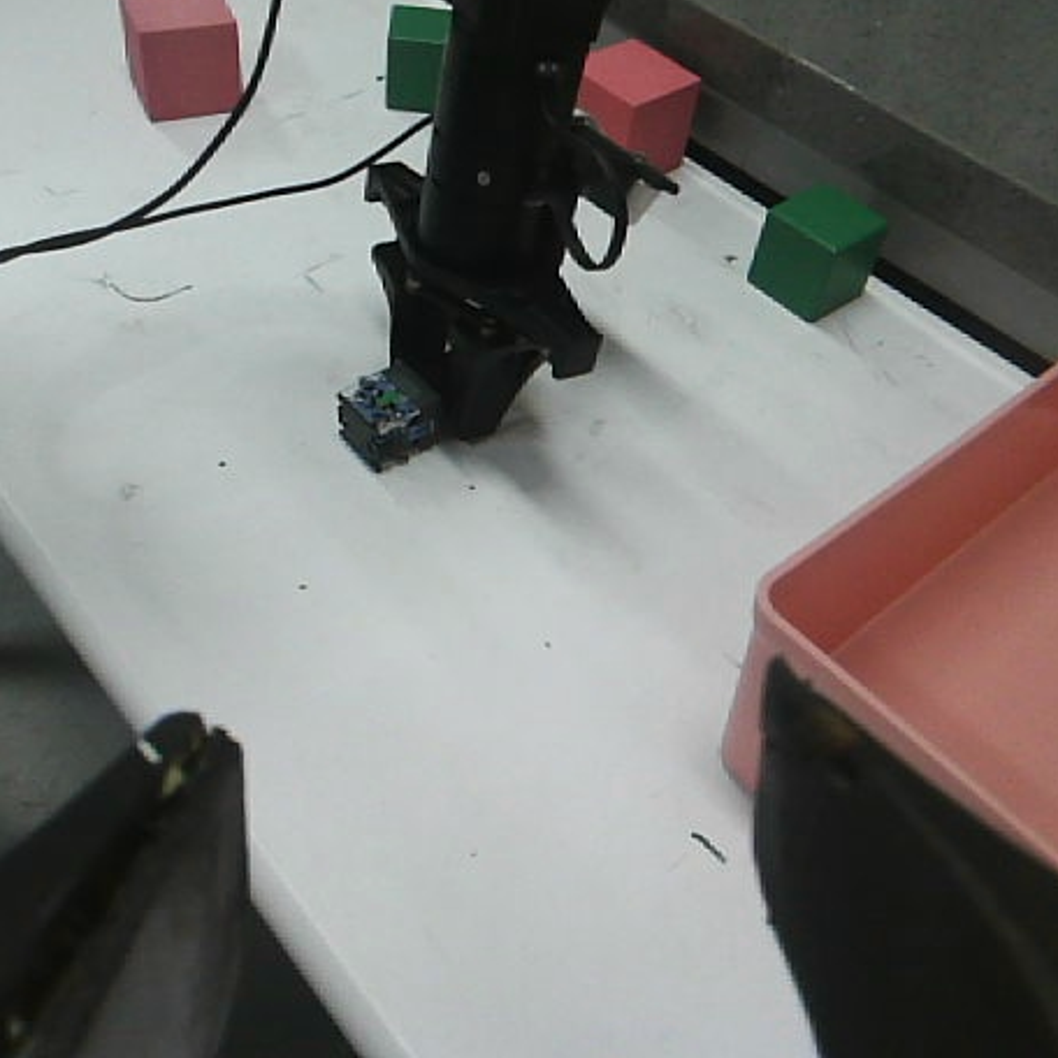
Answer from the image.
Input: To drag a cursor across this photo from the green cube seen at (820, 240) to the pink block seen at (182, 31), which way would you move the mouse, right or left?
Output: Left
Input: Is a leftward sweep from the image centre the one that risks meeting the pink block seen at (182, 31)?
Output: Yes
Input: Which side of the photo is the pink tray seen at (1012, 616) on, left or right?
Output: Right
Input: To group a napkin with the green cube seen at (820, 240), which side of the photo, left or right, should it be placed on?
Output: Right
